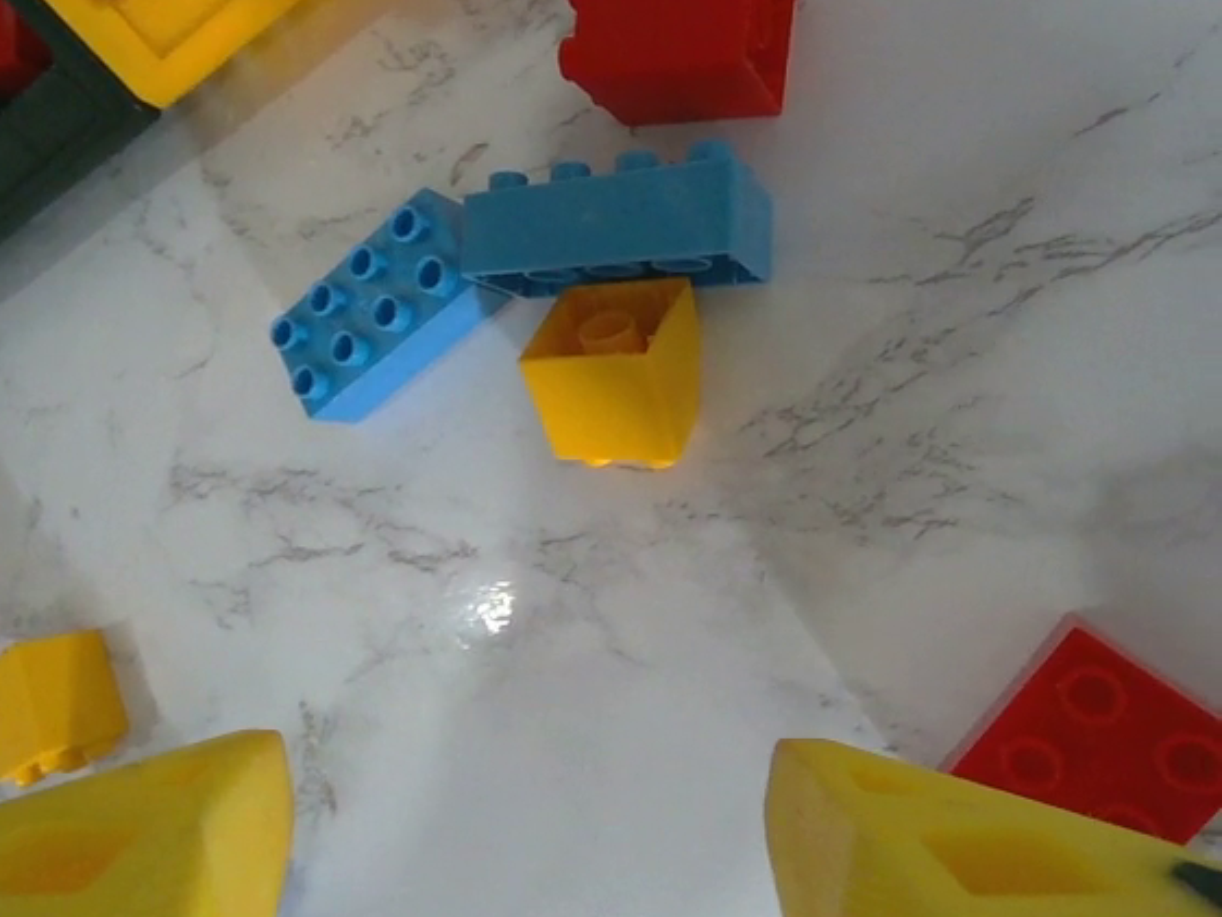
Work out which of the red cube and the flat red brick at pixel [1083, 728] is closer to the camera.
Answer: The flat red brick is nearer.
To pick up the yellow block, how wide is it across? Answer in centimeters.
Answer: About 4.1 cm.
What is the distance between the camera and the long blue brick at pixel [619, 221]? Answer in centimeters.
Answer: I'd say 17.8 cm.
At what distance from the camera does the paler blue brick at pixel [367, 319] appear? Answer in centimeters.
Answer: I'd estimate 22.6 cm.
